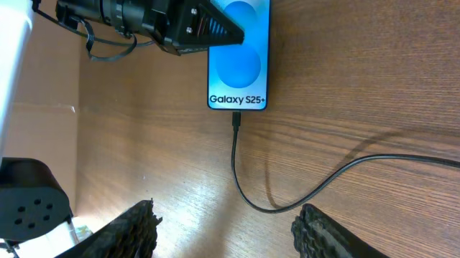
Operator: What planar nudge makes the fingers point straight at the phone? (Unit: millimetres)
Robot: right 10 / up 28
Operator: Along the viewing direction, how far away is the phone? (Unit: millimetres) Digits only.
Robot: 285
